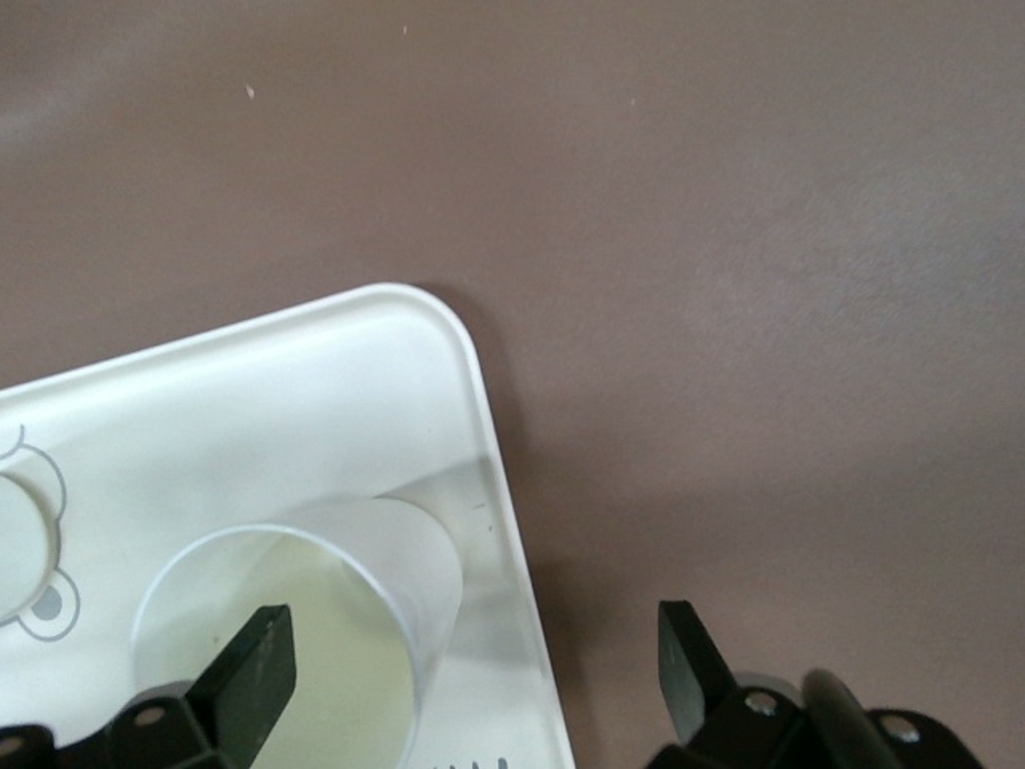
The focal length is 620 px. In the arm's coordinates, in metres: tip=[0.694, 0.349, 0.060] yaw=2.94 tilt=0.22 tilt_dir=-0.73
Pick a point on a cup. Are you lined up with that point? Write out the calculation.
Cup: pixel (369, 575)
Where the gripper would land: (513, 556)
Error right in the image ≈ -0.024 m
Error up in the image ≈ 0.012 m, after correcting for the viewing angle (in raw pixels, the point is below the landing spot)
Image right, in the arm's axes = (cos(yaw), sin(yaw)) = (cos(2.94), sin(2.94)) = (-0.980, 0.200)
Image up, in the arm's axes = (-sin(yaw), cos(yaw)) = (-0.200, -0.980)
Move = error right · image right + error up · image up = -0.024 · (-0.980, 0.200) + 0.012 · (-0.200, -0.980) = (0.021, -0.017) m
New position = tip + move = (0.694, 0.349) + (0.021, -0.017) = (0.715, 0.332) m
Length of the move = √(0.021² + (-0.017)²) = 0.027 m
Lined up (within 0.02 m)? 0.027 ≥ 0.02, so no
